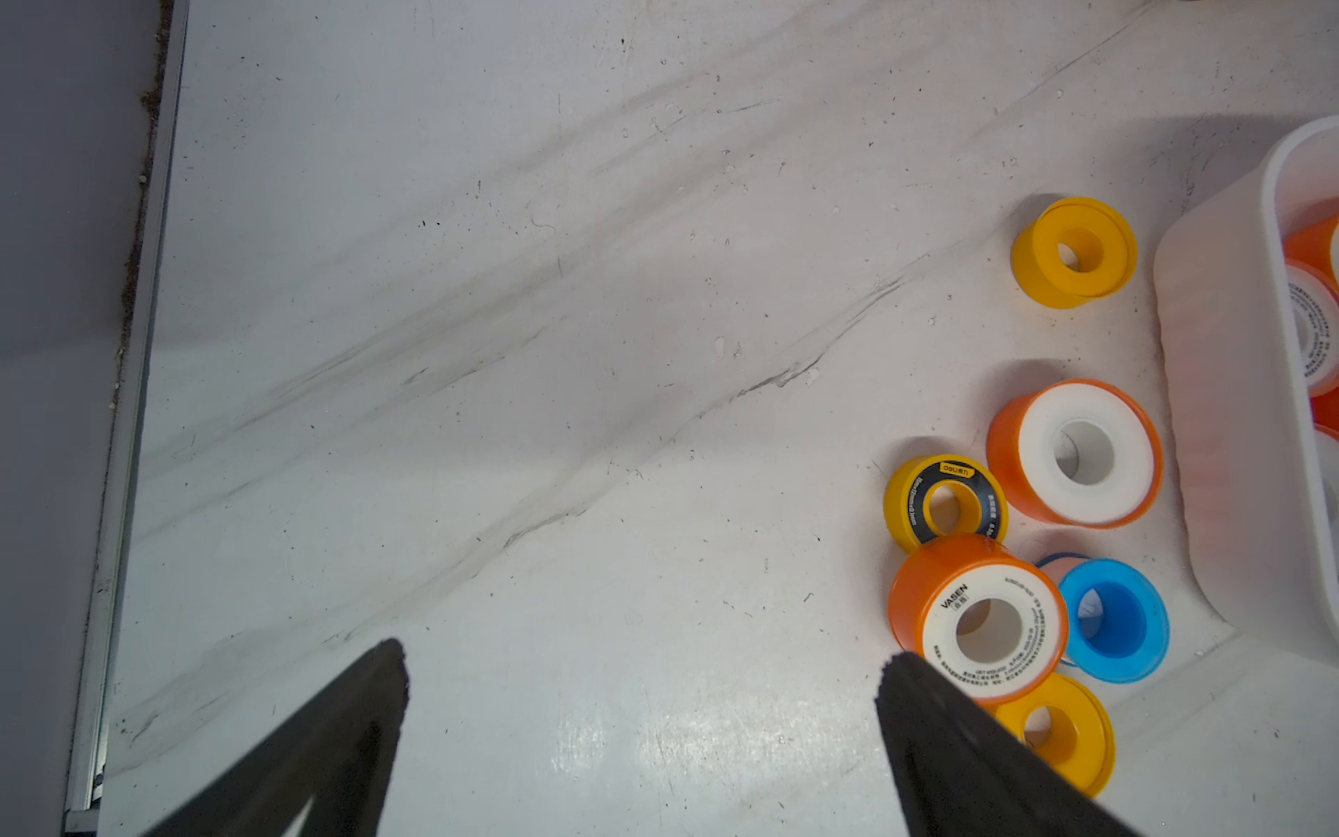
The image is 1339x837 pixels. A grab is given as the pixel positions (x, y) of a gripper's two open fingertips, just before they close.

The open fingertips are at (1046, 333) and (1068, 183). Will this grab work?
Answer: Yes

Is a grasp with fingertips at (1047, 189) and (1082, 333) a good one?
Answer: Yes

